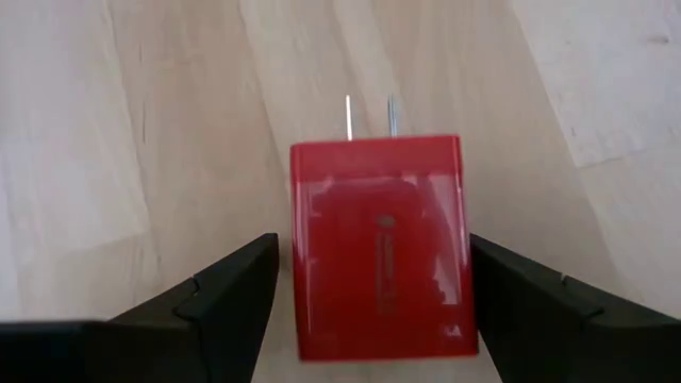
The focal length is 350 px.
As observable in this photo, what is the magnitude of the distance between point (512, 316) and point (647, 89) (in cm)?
9.6

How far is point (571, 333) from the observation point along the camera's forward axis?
0.060 meters

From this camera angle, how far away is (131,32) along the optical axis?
0.126 meters

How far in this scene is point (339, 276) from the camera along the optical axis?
0.084m

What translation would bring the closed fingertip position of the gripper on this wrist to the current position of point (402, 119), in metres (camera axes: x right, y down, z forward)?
(0.011, -0.042, 0.007)

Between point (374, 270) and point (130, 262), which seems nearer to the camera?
point (374, 270)

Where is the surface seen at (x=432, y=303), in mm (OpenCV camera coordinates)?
(22, 27, 82)

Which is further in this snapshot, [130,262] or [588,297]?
[130,262]

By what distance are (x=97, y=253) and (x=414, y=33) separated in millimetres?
132

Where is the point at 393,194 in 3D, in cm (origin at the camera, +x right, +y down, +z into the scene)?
(1.3, 0.1, 8.6)

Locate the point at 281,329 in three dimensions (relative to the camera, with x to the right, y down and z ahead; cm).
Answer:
(-1.8, 4.4, 10.8)

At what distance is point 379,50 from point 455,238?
72 millimetres

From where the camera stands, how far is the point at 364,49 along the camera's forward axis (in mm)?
121

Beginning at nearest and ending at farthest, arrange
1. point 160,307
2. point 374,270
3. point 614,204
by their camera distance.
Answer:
point 160,307
point 374,270
point 614,204

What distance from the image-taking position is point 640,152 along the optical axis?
111 millimetres

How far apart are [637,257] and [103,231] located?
6.79 inches

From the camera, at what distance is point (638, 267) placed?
106mm

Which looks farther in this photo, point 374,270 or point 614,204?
point 614,204

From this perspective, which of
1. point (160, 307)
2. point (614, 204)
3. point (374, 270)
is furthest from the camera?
point (614, 204)

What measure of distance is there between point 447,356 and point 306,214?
0.048 meters

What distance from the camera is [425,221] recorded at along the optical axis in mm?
84

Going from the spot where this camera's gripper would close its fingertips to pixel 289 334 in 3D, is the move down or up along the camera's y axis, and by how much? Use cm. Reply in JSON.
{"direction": "down", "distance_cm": 2.7}

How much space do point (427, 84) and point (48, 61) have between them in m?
0.137

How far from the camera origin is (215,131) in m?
0.119

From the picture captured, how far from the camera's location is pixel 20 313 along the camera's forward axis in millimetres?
113

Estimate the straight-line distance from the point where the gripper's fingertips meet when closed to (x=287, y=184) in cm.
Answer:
3.5

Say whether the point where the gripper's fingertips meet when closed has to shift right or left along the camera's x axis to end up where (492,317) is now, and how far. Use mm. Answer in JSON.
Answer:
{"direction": "right", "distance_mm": 28}
